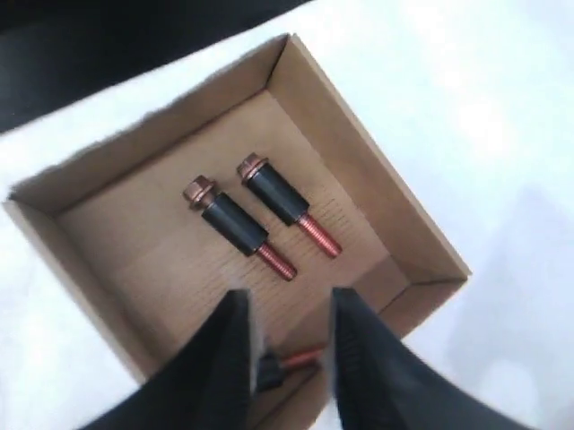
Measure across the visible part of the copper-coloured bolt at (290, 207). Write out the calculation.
Actual size: about 1.9 cm
Edge pixels: (280, 217), (301, 197)
Size in the image = sqrt((301 - 280)^2 + (217 - 197)^2) = 29 px
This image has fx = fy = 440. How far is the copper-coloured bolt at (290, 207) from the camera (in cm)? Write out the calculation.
Distance = focal length * actual size / size in the image = 440 * 1.9 / 29 = 28.8 cm
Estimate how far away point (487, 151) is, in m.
0.329
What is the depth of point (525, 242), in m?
0.320
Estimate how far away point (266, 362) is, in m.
0.264
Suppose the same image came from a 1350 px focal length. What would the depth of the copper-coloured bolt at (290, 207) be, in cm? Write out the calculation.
Distance = focal length * actual size / size in the image = 1350 * 1.9 / 29 = 88.4 cm
